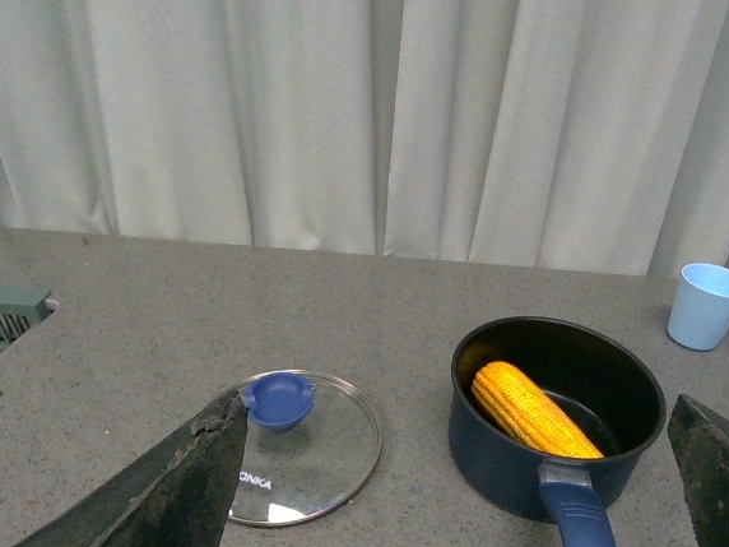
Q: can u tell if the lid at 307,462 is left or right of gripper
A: left
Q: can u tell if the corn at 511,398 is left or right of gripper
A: right
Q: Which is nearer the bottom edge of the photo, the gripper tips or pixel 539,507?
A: pixel 539,507
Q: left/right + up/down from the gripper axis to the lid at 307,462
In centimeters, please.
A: 9.2 to the left, 24.9 down
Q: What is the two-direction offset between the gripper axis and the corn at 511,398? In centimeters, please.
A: 7.7 to the right, 20.5 down
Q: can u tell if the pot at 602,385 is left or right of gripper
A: right
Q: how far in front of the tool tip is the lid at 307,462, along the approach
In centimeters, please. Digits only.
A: 22.4
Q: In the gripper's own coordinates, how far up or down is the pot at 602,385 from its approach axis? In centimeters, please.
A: 21.9 down
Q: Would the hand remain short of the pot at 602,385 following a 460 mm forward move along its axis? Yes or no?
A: no
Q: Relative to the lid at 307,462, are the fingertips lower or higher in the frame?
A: higher
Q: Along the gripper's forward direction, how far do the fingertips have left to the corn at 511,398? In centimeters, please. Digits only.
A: 25.2
